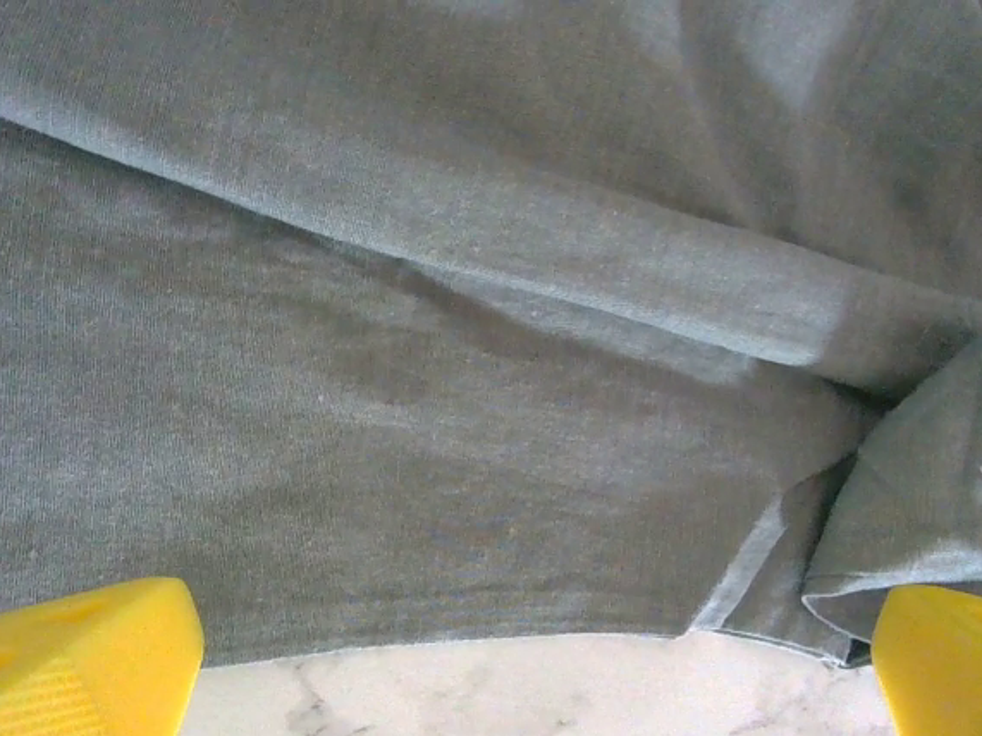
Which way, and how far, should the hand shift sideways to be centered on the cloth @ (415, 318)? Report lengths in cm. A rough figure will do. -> Left 3 cm
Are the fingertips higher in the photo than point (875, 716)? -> Yes
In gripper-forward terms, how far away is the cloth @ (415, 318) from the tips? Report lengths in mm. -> 79 mm
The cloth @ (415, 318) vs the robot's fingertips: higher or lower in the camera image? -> Higher
